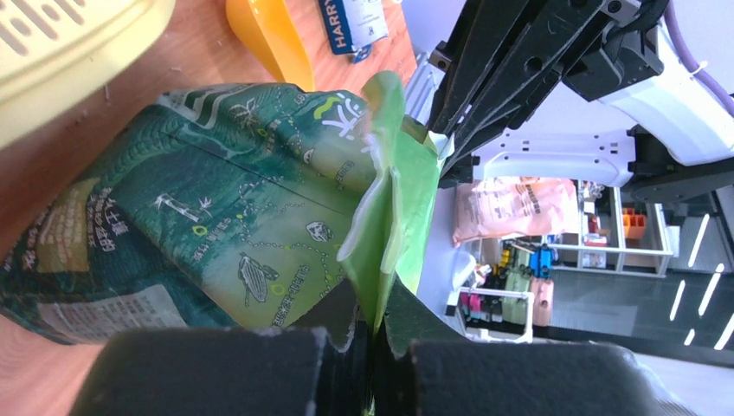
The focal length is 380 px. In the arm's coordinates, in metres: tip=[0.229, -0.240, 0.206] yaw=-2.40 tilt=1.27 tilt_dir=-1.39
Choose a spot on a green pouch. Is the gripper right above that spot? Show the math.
Green pouch: pixel (253, 197)
Where the gripper would land: (327, 253)
Offset right in the picture: about -0.010 m
Offset up in the picture: about 0.025 m
Picture right, in the arm's axes = (cos(yaw), sin(yaw)) = (cos(-2.40), sin(-2.40)) = (-0.737, -0.675)
Picture up, in the arm's axes = (-sin(yaw), cos(yaw)) = (0.675, -0.737)
Move = offset right * picture right + offset up * picture up = -0.010 * (-0.737, -0.675) + 0.025 * (0.675, -0.737) = (0.024, -0.012) m
Target = tip + move = (0.229, -0.240) + (0.024, -0.012) = (0.253, -0.252) m
Distance to move = sqrt(0.024^2 + (-0.012)^2) = 0.027 m
Lined up (within 0.02 m)? 0.027 >= 0.02, so no
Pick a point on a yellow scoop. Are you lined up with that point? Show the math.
Yellow scoop: pixel (253, 28)
Where the gripper would land: (327, 253)
Offset right in the picture: about 0.081 m (as if seen from straight overhead; perspective puts the point's pixel left of the landing spot)
Offset up in the picture: about 0.176 m
Picture right, in the arm's axes = (cos(yaw), sin(yaw)) = (cos(-2.40), sin(-2.40)) = (-0.737, -0.675)
Picture up, in the arm's axes = (-sin(yaw), cos(yaw)) = (0.675, -0.737)
Move = offset right * picture right + offset up * picture up = 0.081 * (-0.737, -0.675) + 0.176 * (0.675, -0.737) = (0.059, -0.184) m
Target = tip + move = (0.229, -0.240) + (0.059, -0.184) = (0.288, -0.424) m
Distance to move = sqrt(0.059^2 + (-0.184)^2) = 0.193 m
Lined up (within 0.02 m)? 0.193 >= 0.02, so no
